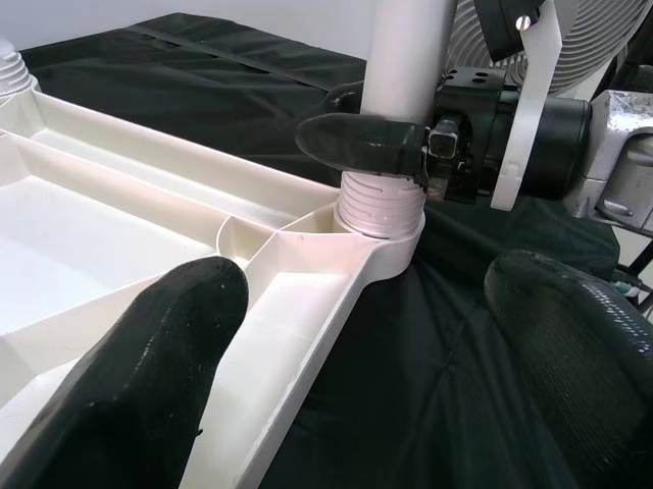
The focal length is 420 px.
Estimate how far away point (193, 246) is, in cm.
25.5
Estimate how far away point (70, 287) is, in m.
0.23
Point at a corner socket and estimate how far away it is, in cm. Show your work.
Location: (380, 210)
Endpoints: (338, 201), (422, 212)
Size in the image = sqrt((422 - 338)**2 + (212 - 201)**2) = 85 px
Physical size ~ 4.7 cm
Depth = focal length * physical size / size in the image = 420 * 4.7 / 85 = 23.2 cm
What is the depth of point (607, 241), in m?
0.33
